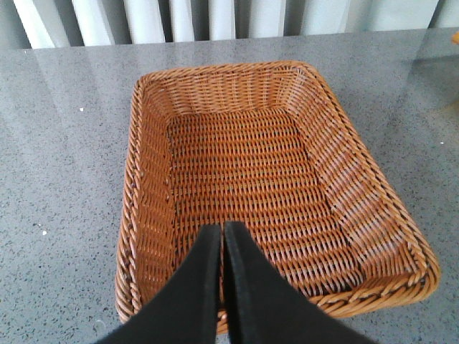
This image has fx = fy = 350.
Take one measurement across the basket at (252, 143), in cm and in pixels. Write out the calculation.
Actual span ≈ 24.0 cm
Edge pixels: (124, 193), (391, 187)
Span in the image = √((391 - 124)² + (193 - 187)²) = 267 px
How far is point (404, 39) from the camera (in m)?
0.66
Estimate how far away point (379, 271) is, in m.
0.30
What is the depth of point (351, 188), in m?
0.35
